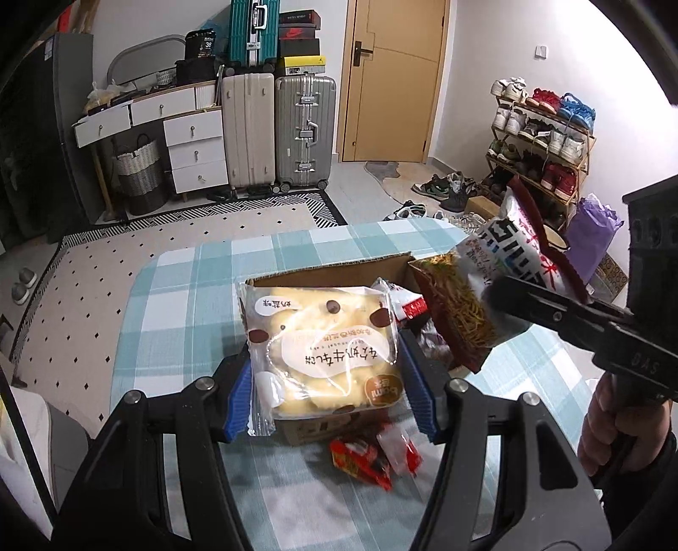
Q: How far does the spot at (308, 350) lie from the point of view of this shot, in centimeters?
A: The camera is 9.9 centimeters from the spot at (308, 350).
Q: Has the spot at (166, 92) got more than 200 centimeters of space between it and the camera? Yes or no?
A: No.
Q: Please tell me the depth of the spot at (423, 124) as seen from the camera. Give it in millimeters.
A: Approximately 2230 millimeters.
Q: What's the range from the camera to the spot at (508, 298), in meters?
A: It's roughly 0.113 meters from the lens.
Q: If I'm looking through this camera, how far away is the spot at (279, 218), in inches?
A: 53.9 inches, roughly.
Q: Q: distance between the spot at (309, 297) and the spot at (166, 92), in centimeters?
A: Around 158.1 centimeters, point to point.
